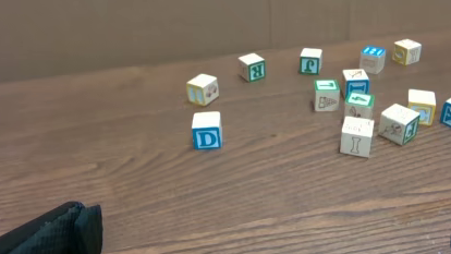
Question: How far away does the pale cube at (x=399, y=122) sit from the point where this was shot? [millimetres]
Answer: 375

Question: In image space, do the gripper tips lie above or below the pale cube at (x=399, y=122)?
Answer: below

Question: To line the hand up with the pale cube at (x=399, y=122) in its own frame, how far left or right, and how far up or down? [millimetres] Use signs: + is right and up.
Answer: +144, -116

